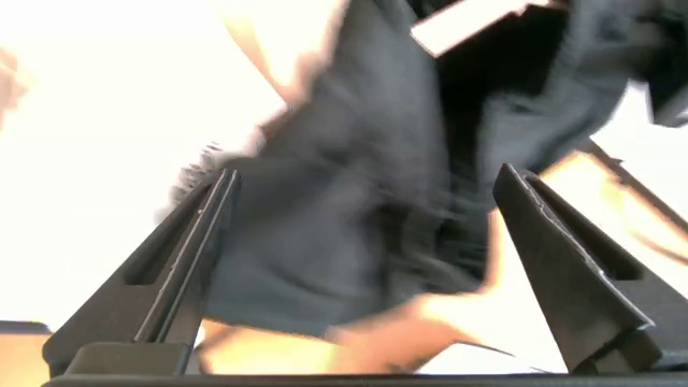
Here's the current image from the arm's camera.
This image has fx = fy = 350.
Find out if the spot at pixel (525, 229) is farther than 0.06m from the camera
Answer: Yep
